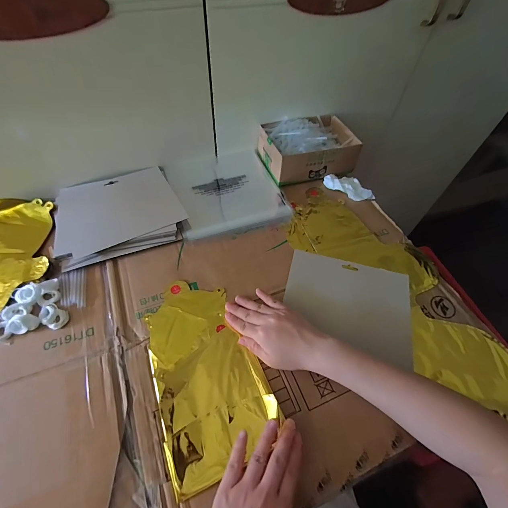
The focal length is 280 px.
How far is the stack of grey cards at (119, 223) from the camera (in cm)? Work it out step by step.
Endpoints: (52, 252), (186, 212)
Physical size ~ 25.1 cm
Apparent size = sqrt((186 - 52)**2 + (252 - 212)**2) = 140 px
Depth = focal length * physical size / apparent size = 280 * 25.1 / 140 = 50.2 cm
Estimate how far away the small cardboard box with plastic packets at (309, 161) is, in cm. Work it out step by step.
Endpoints: (260, 158), (361, 141)
Physical size ~ 21.6 cm
Apparent size = sqrt((361 - 260)**2 + (158 - 141)**2) = 102 px
Depth = focal length * physical size / apparent size = 280 * 21.6 / 102 = 59.3 cm
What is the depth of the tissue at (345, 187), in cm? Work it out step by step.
Endpoints: (325, 176), (375, 199)
Physical size ~ 11.2 cm
Apparent size = sqrt((375 - 325)**2 + (199 - 176)**2) = 55 px
Depth = focal length * physical size / apparent size = 280 * 11.2 / 55 = 57.0 cm
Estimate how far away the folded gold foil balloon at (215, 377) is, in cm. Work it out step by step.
Endpoints: (175, 282), (219, 480)
Physical size ~ 27.5 cm
Apparent size = sqrt((219 - 175)**2 + (480 - 282)**2) = 203 px
Depth = focal length * physical size / apparent size = 280 * 27.5 / 203 = 37.9 cm
